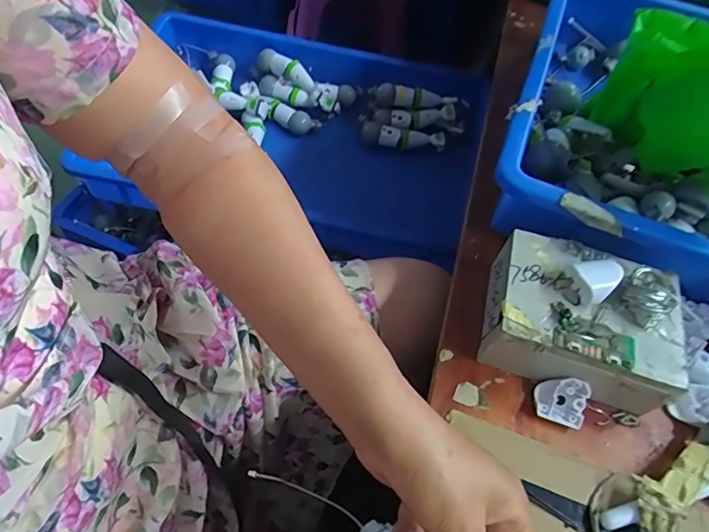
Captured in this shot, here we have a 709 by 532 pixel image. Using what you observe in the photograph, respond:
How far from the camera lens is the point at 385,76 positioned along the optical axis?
82.5cm

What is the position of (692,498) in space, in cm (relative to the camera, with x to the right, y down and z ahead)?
(20.5, 14.2, 32.1)

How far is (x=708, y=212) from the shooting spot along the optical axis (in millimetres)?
425

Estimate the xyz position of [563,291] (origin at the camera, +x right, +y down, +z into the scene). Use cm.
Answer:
(14.6, 1.8, 36.4)

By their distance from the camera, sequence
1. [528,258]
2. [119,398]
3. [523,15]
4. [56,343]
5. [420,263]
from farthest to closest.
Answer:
[523,15]
[420,263]
[528,258]
[119,398]
[56,343]

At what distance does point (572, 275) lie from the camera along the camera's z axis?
0.358 metres

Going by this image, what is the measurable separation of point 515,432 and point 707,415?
140 millimetres

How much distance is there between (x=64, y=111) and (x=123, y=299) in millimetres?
157

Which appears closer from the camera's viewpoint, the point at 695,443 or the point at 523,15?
the point at 695,443

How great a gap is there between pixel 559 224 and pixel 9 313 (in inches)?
13.95

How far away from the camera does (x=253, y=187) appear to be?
28.1 centimetres

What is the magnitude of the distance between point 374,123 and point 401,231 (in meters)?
0.181

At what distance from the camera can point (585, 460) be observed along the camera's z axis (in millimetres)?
345

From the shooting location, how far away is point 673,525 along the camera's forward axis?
307 mm

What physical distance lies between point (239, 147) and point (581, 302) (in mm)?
251

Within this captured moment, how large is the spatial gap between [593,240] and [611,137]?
0.549ft

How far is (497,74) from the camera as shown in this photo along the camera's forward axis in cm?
61.4

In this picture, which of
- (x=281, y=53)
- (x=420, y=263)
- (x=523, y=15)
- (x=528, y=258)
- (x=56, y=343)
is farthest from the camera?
(x=281, y=53)

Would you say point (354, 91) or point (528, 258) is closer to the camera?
point (528, 258)

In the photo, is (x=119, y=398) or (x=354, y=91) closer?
(x=119, y=398)

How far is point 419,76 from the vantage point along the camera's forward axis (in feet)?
2.672

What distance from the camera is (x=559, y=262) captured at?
376mm

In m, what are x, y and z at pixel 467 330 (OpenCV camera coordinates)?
(0.086, 0.050, 0.393)
